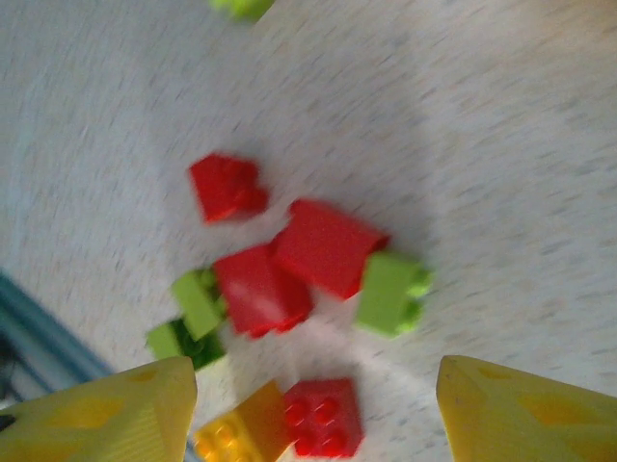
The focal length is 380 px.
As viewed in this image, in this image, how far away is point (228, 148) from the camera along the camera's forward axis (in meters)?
0.22

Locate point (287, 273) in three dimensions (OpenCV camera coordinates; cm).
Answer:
(-1.1, 1.9, 18.0)

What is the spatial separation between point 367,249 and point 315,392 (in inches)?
3.11

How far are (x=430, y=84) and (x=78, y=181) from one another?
0.804ft

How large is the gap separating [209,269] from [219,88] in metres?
0.10

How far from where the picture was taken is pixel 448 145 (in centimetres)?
17.0

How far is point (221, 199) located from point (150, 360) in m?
0.14

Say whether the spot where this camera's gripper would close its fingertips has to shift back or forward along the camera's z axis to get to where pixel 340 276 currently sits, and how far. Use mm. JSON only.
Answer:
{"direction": "forward", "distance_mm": 66}

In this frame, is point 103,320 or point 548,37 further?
point 103,320

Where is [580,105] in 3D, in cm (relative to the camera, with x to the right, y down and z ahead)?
(10.8, -5.2, 14.9)

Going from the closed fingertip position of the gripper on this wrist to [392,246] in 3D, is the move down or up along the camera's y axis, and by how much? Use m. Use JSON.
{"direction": "up", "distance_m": 0.029}

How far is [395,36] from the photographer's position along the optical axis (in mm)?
177

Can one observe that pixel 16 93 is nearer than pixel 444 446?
No

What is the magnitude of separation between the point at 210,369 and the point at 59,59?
248 millimetres

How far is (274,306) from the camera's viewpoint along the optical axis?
0.17 meters

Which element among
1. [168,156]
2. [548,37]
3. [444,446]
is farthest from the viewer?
[168,156]

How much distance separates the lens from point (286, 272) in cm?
17.9

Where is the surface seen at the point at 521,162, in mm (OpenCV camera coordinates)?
(89, -31, 158)

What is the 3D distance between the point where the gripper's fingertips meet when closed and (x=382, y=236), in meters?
0.08

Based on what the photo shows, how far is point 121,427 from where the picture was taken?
6.0cm

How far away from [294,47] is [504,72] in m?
0.10

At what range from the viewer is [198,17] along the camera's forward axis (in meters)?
0.22

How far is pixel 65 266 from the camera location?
0.921 feet

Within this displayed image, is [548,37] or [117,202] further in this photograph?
[117,202]

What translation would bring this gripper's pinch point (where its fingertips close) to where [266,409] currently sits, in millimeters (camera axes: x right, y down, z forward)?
(-24, 55, 99)

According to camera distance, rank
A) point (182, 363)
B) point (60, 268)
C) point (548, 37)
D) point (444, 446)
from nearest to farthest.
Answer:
point (182, 363)
point (548, 37)
point (444, 446)
point (60, 268)

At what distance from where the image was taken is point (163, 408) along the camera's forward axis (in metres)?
0.07
